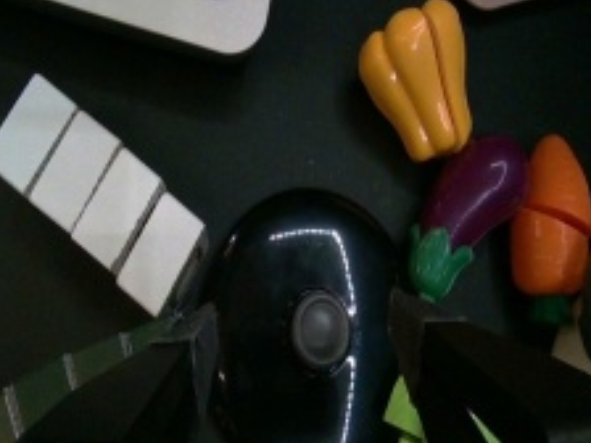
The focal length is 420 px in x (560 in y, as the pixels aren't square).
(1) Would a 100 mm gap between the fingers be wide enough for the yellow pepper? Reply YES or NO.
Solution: YES.
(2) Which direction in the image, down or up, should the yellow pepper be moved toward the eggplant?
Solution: Down.
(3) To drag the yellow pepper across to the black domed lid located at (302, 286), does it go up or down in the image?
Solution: Down.
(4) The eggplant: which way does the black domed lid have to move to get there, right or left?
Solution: Right.
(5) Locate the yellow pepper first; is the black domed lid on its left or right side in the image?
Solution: Left.
